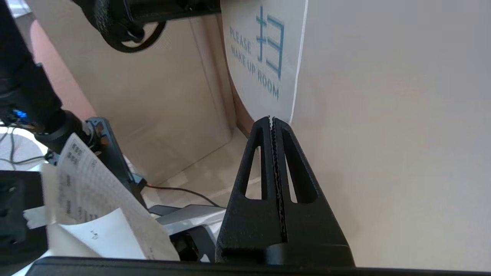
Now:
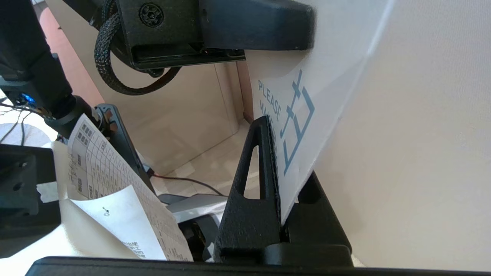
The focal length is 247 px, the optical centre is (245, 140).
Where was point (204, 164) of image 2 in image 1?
[197, 174]
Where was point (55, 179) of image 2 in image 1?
[43, 204]
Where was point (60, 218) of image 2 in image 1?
[47, 244]
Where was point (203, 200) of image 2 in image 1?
[196, 210]
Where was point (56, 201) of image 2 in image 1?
[44, 227]
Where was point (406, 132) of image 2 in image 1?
[392, 145]
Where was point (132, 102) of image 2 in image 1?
[124, 114]
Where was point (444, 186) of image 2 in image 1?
[429, 197]
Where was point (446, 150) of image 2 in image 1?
[430, 162]
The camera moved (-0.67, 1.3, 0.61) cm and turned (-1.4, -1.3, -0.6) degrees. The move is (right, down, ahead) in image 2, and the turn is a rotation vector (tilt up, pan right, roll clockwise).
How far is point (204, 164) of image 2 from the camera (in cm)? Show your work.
In image 1: (197, 174)
Lens distortion: small
Corrected for the turn = (197, 174) rotated by (1.4, 1.3, 0.6) degrees = (203, 167)
Shift in y = 167 − 164 = 3 px, too small to triangulate
Depth by eye ≈ 112.0 cm
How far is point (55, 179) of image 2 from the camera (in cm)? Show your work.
In image 1: (43, 204)
Lens distortion: small
Corrected for the turn = (43, 204) rotated by (1.4, 1.3, 0.6) degrees = (53, 194)
Shift in y = 194 − 179 = 15 px
Pixels from centre = 194 − 140 = 54 px
Depth = (focal length × move down − pixels from centre × move ahead) ÷ shift = (247 × 1.3 − 54 × 0.61) ÷ 15 = (321.1 − 32.94) ÷ 15 = 288.16 ÷ 15 = 19.2 cm
